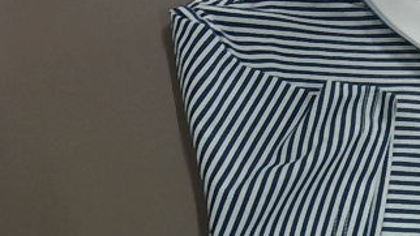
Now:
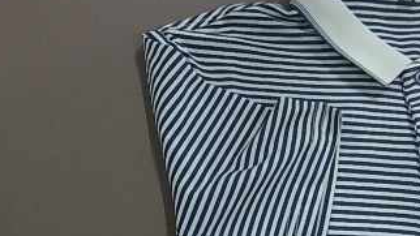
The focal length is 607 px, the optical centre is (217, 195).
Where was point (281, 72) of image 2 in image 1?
[326, 52]
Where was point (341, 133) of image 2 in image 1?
[395, 121]
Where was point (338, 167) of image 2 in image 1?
[392, 160]
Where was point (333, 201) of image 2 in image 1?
[386, 199]
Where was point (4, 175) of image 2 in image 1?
[20, 170]
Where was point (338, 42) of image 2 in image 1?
[391, 17]
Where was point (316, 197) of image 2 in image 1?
[367, 194]
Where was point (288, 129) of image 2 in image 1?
[336, 117]
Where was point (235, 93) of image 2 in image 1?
[274, 76]
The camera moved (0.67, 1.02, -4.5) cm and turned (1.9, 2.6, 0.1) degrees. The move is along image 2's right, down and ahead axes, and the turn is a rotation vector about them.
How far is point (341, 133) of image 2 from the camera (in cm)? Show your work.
Same point in image 1: (395, 121)
Lens distortion: small
Without the rotation = (395, 121) rotated by (-1.9, -2.6, -0.1) degrees = (365, 142)
Disparity in x = 365 - 341 = 24 px
Pixels from centre = 365 - 217 = 148 px
Depth = (focal length · move right - pixels from centre · move ahead) / disparity = (607 · 0.67 - 148 · (-4.5)) / 24 = (406.69 - (-666)) / 24 = 1072.69 / 24 = 44.7 cm
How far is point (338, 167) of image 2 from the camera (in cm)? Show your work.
Same point in image 1: (392, 160)
Lens distortion: small
Without the rotation = (392, 160) rotated by (-1.9, -2.6, -0.1) degrees = (362, 180)
Disparity in x = 362 - 338 = 24 px
Pixels from centre = 362 - 217 = 145 px
Depth = (focal length · move right - pixels from centre · move ahead) / disparity = (607 · 0.67 - 145 · (-4.5)) / 24 = (406.69 - (-652.5)) / 24 = 1059.19 / 24 = 44.1 cm
